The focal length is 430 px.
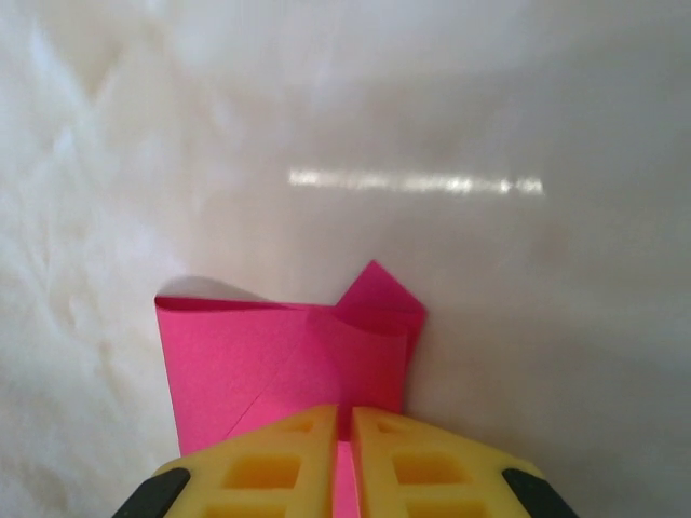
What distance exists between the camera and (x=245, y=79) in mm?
81

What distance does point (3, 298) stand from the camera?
0.155m

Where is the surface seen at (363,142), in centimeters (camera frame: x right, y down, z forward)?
(0.3, -2.1, 7.4)

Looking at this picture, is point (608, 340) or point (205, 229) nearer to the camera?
point (608, 340)

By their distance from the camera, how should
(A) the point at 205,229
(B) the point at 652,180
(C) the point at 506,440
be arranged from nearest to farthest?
(B) the point at 652,180 < (C) the point at 506,440 < (A) the point at 205,229

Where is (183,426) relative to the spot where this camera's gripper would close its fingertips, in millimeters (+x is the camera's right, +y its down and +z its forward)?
(-46, 10, 25)

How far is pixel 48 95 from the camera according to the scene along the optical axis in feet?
0.364

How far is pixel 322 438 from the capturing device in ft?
0.241

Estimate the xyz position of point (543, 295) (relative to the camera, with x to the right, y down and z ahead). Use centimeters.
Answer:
(3.1, 0.5, 6.7)

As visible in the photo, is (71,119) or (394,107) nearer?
(394,107)

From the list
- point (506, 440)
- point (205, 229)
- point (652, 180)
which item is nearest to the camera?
point (652, 180)

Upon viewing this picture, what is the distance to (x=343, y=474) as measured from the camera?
9.8 cm

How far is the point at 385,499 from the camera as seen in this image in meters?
0.056

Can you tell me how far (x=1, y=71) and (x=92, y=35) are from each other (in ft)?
0.139

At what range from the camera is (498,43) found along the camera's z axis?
0.060m

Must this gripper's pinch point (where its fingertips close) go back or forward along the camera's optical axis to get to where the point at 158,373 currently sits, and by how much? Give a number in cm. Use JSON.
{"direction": "forward", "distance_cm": 2.9}

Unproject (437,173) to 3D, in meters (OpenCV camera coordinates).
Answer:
(0.015, -0.015, 0.069)

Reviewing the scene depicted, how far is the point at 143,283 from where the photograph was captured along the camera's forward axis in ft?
0.373

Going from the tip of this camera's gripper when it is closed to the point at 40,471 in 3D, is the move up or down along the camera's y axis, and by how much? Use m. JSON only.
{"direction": "down", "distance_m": 0.056}

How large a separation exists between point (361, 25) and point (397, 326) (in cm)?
5.2

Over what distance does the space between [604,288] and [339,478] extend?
72 mm

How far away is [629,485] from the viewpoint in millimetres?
69

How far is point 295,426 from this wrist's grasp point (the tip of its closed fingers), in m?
0.018

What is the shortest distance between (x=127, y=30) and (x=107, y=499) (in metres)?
0.163

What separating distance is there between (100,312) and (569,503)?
12.9 centimetres

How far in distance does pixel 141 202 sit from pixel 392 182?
6.7cm

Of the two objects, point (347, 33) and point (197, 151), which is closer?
point (347, 33)
